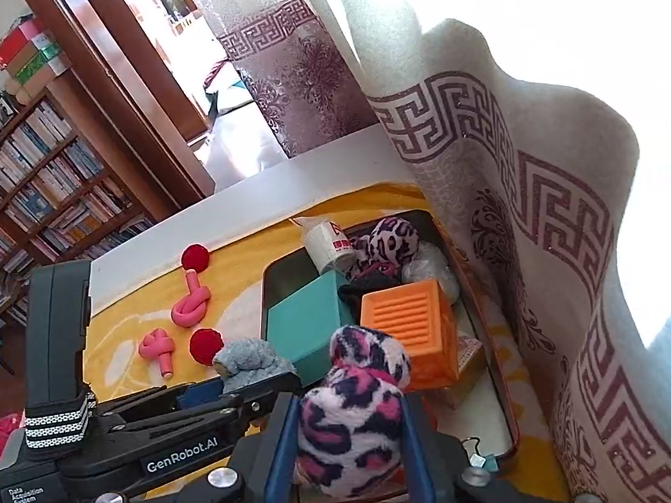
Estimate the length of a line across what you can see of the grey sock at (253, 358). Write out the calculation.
Actual span ≈ 4.2 cm
Edges: (216, 370), (277, 352)
Span in pixels = √((277 - 216)² + (370 - 352)²) = 64 px
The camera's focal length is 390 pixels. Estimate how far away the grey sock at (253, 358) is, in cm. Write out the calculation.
Distance = focal length · actual span / span in pixels = 390 · 4.2 / 64 = 25.6 cm
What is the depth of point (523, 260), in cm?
19.2
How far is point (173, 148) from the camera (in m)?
1.701
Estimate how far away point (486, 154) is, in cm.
21.2
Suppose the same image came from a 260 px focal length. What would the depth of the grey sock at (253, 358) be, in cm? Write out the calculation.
Distance = focal length · actual span / span in pixels = 260 · 4.2 / 64 = 17.1 cm
